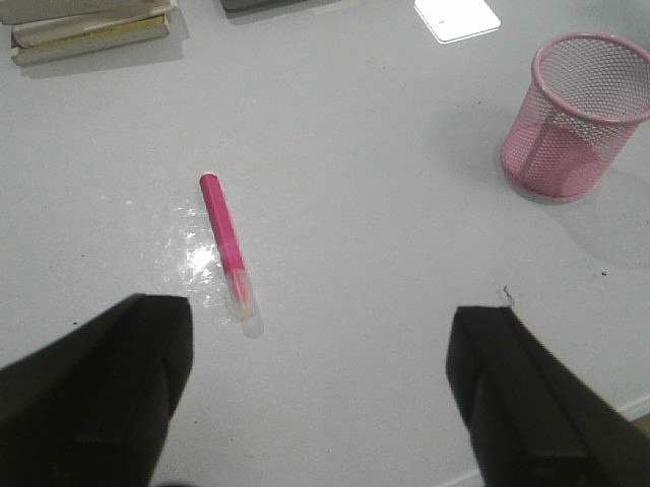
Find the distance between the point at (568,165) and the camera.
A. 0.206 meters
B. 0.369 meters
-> B
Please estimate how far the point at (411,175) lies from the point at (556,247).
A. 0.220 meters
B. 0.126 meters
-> B
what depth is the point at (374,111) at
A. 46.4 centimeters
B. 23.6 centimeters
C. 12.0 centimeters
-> A
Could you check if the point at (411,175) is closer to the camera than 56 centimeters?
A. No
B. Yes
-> B
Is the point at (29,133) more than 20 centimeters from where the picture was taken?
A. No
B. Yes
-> B
